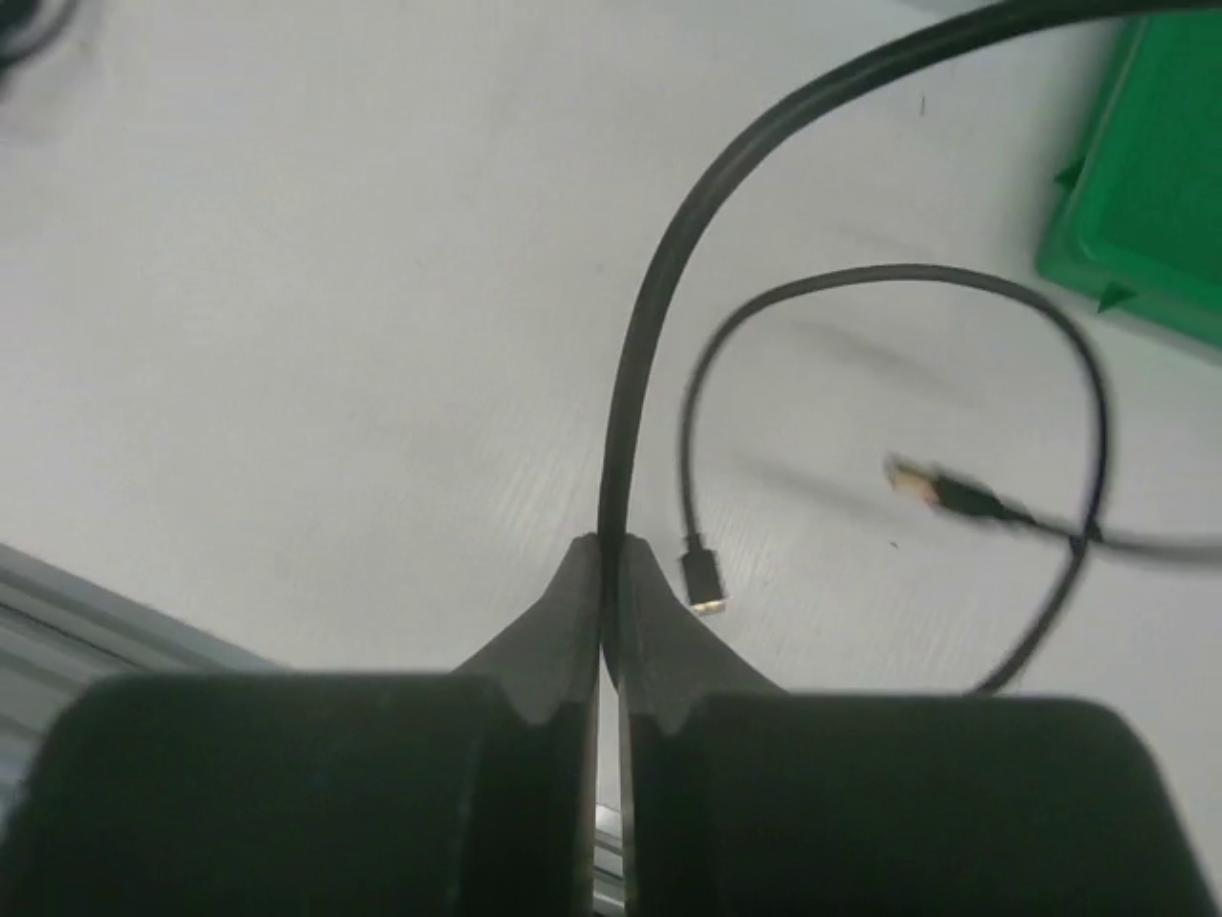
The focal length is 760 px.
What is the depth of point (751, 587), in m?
0.41
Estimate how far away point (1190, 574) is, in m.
0.42
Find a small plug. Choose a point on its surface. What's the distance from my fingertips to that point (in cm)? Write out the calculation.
Where the fingertips would meet: pixel (615, 548), depth ≈ 14.9 cm
Small plug: pixel (707, 593), depth ≈ 39.9 cm
Ahead = object depth − fingertip depth = 39.9 − 14.9 = 25.0 cm
Right of the fingertips ≈ 4.6 cm
Down from the fingertips ≈ 5.3 cm
Distance = √(ahead² + right² + down²) = √(25.0² + 4.6² + 5.3²) = 26.0 cm
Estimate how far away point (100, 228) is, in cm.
41.4
